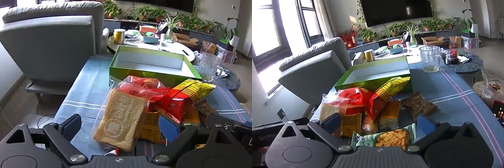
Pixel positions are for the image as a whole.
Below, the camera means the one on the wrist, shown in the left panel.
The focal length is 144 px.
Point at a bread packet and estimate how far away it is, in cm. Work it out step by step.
Position in the image: (122, 119)
Edge pixels: (105, 108), (143, 123)
Size in pixels = √((143 − 105)² + (123 − 108)²) = 41 px
Real size ≈ 7.6 cm
Distance = focal length × real size ÷ size in pixels = 144 × 7.6 ÷ 41 = 26.7 cm
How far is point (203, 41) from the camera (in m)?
2.480
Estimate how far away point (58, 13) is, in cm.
58.5
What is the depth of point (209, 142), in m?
0.067
